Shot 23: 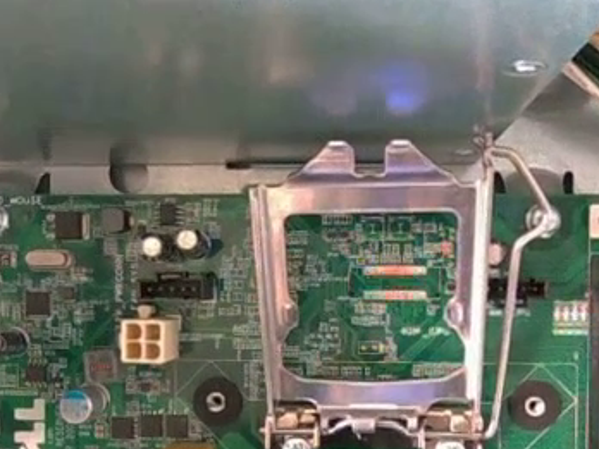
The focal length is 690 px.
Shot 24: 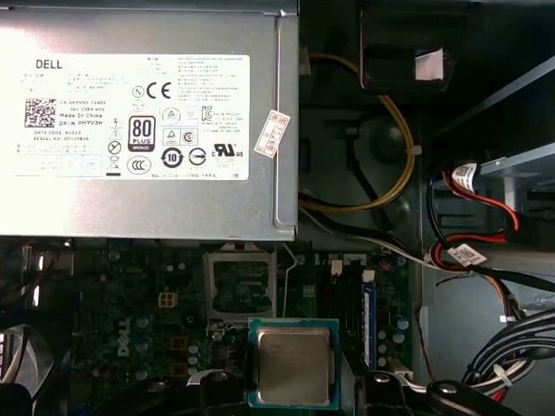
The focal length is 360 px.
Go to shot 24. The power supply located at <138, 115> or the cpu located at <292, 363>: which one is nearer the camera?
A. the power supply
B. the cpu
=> A.
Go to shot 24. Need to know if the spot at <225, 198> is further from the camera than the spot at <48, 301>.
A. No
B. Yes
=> A.
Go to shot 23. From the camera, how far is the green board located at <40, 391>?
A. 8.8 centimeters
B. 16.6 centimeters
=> B.
